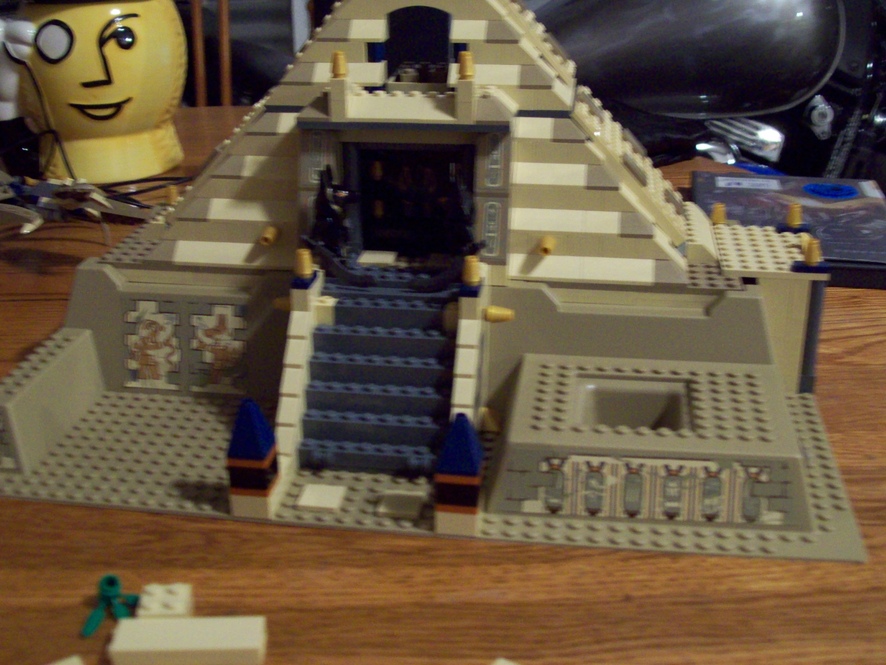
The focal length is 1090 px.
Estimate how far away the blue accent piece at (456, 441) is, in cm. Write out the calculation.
Opposite edges: (458, 413), (458, 475)
True size ≈ 2.3 cm
Apparent size = 475 - 413 = 62 px
Distance from the camera = focal length × true size / apparent size = 1090 × 2.3 / 62 = 40.4 cm
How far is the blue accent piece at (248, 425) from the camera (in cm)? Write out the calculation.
Opposite edges: (251, 399), (251, 459)
True size ≈ 2.3 cm
Apparent size = 459 - 399 = 60 px
Distance from the camera = focal length × true size / apparent size = 1090 × 2.3 / 60 = 41.8 cm
